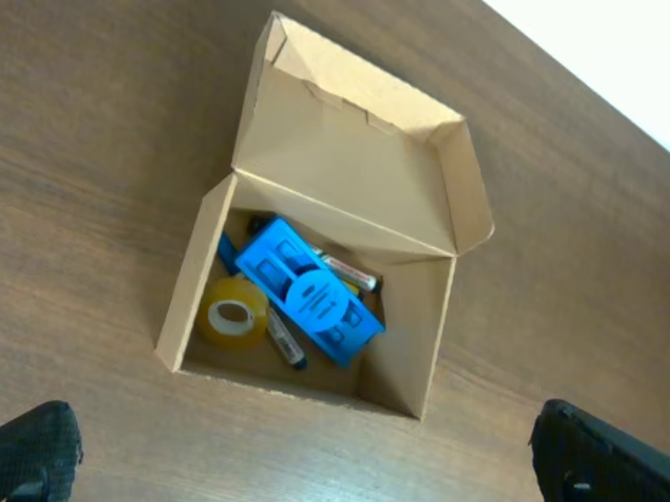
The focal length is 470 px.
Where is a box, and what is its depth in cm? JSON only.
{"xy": [355, 162], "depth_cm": 37.1}
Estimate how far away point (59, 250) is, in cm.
35.1
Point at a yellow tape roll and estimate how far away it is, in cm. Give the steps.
Location: (233, 306)
Edge pixels: (225, 347), (243, 278)
Size in the image = sqrt((243 - 225)^2 + (347 - 278)^2) = 71 px
Real size ≈ 5.9 cm
Distance from the camera = focal length * real size / size in the image = 470 * 5.9 / 71 = 39.1 cm
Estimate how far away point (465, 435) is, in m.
0.49
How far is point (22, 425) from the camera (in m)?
0.08
